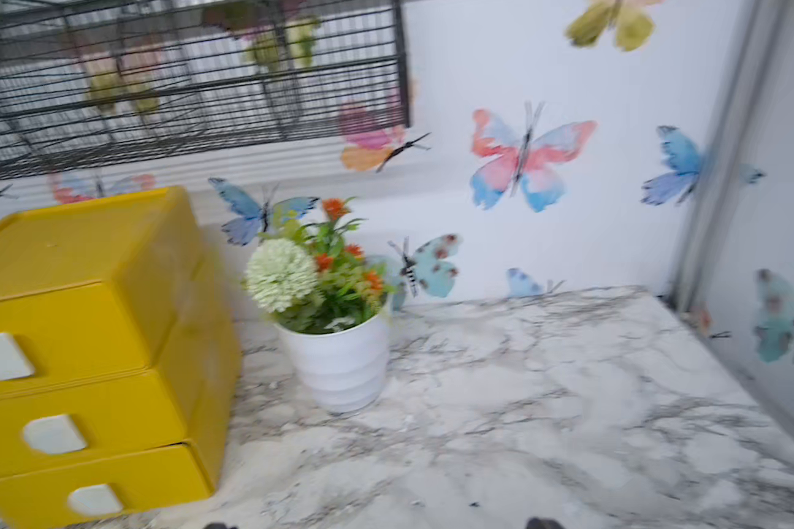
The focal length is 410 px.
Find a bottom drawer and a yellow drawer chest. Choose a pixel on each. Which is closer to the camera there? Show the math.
Bottom drawer: pixel (159, 477), depth: about 36.9 cm
Yellow drawer chest: pixel (53, 350), depth: about 29.9 cm
Comparison: 29.9 < 36.9
Answer: yellow drawer chest
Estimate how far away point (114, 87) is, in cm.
46.4
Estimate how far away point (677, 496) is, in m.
0.344
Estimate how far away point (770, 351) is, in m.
0.457
